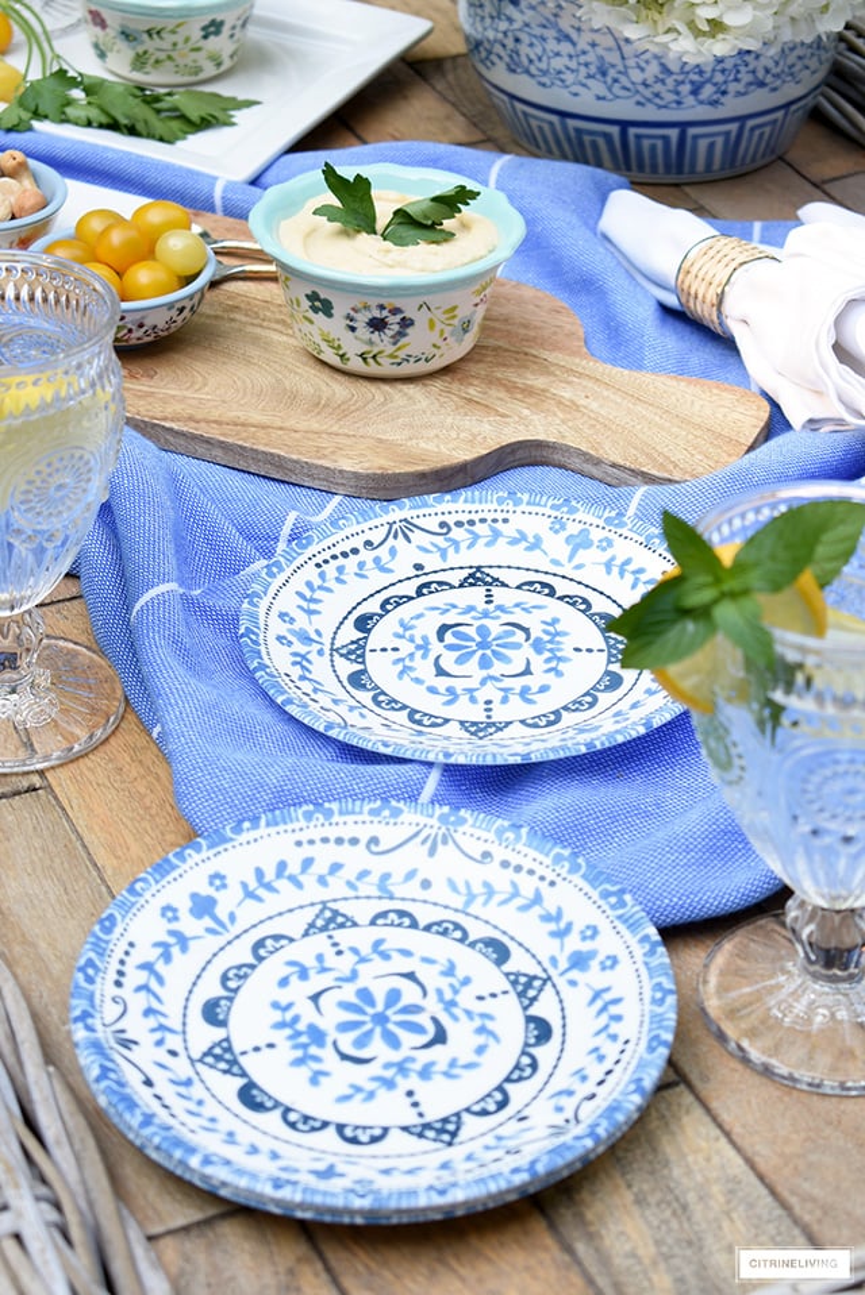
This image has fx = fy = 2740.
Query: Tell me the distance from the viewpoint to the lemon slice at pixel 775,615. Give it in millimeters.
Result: That's 846 mm.
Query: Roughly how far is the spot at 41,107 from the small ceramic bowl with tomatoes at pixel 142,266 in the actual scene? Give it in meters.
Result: My estimate is 0.240 m.
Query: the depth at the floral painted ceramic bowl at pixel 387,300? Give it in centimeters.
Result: Approximately 118.7 cm.
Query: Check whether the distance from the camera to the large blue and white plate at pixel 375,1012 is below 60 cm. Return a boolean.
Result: false
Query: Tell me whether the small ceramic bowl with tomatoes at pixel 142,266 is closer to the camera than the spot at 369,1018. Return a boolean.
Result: false
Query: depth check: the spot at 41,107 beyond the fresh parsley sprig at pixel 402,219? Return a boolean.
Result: true
